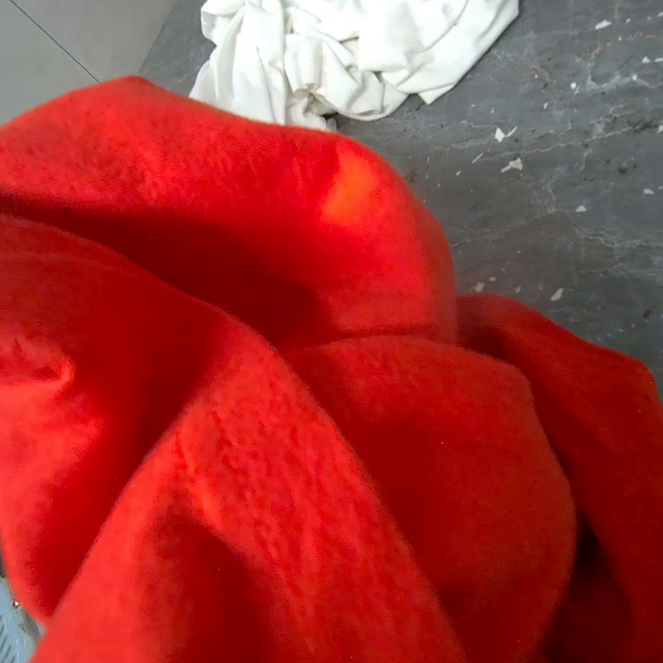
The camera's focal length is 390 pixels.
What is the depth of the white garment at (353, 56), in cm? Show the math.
True span ≈ 20.4 cm
Endpoints: (210, 56), (479, 56)
Span in pixels = 479 − 210 = 269 px
Depth = focal length × true span ÷ span in pixels = 390 × 20.4 ÷ 269 = 29.6 cm
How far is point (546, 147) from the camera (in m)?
0.218
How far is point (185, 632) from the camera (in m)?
0.047
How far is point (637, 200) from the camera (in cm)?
18.6
